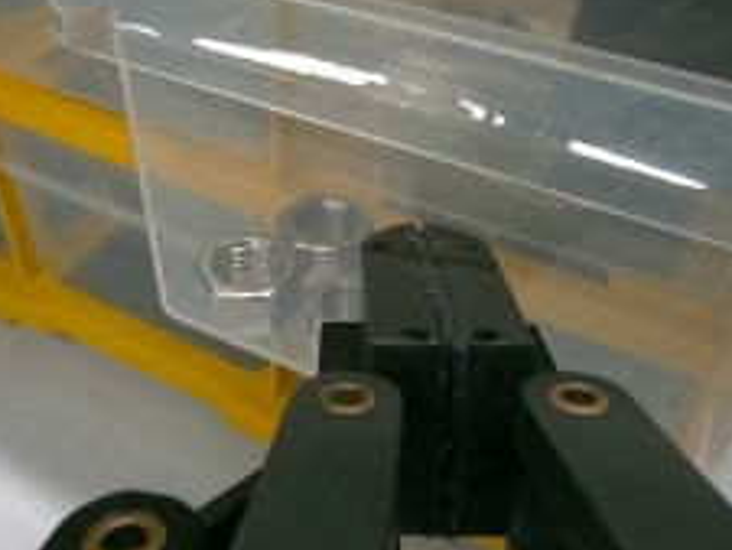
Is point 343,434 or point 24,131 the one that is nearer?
point 343,434

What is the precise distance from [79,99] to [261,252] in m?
0.116

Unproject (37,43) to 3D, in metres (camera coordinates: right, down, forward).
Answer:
(-0.100, -0.071, 0.210)

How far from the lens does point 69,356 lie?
0.294 meters

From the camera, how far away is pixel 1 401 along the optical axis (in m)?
0.275

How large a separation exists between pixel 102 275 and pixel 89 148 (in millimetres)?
72

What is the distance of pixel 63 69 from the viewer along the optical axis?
8.33 inches

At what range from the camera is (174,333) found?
0.272 m

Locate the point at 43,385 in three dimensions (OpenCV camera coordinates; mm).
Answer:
(-128, 44, 282)

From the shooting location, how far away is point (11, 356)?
291 millimetres

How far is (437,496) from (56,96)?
189mm

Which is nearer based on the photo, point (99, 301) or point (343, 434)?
point (343, 434)

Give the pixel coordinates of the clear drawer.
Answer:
[518,157]

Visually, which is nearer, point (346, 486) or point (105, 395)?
point (346, 486)

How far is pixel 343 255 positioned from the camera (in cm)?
13.2

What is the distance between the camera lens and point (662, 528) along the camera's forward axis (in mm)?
56

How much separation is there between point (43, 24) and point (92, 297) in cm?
11.6

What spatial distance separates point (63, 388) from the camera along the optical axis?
0.281m
